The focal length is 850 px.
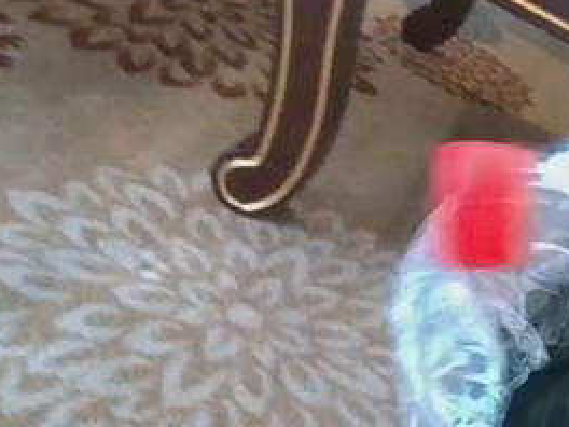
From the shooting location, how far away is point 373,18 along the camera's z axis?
1.50m

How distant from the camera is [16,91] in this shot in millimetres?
928

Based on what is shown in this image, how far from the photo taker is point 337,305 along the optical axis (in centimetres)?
80.9

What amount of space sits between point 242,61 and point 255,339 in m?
0.54

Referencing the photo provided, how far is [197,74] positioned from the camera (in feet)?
3.61

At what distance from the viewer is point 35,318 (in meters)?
0.68

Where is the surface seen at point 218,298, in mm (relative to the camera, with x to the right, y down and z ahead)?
(-56, 76, 765)

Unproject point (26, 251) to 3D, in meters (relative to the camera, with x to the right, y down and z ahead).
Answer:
(-0.210, 0.032, 0.737)

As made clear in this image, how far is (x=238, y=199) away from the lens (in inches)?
34.60

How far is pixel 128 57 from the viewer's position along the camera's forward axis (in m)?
1.07

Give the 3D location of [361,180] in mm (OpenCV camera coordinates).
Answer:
(93, -40, 1022)

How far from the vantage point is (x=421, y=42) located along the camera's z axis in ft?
4.80

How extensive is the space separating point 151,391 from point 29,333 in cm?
10.1

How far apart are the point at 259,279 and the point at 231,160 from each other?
13.3cm

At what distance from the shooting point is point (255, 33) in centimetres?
126.3

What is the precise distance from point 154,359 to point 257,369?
3.32 inches

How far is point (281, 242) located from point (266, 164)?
3.11 inches

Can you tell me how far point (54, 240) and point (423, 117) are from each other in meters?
0.64
